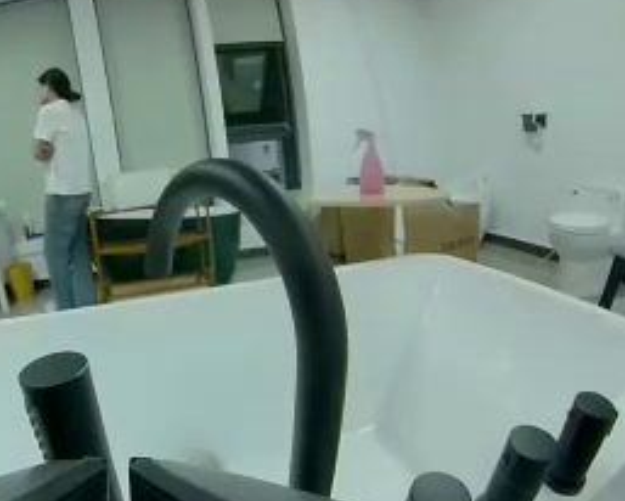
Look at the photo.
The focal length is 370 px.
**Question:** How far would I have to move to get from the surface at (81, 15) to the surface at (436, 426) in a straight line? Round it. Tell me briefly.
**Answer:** Straight line: 318 centimetres.

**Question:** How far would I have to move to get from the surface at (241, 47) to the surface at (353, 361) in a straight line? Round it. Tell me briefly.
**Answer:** Straight line: 287 centimetres.

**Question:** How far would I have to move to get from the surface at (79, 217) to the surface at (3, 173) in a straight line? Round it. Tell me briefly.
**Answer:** Straight line: 122 centimetres.

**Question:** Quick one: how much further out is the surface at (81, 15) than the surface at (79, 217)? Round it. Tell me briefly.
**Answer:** Approximately 45 centimetres.

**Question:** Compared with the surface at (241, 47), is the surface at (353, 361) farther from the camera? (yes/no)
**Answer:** No

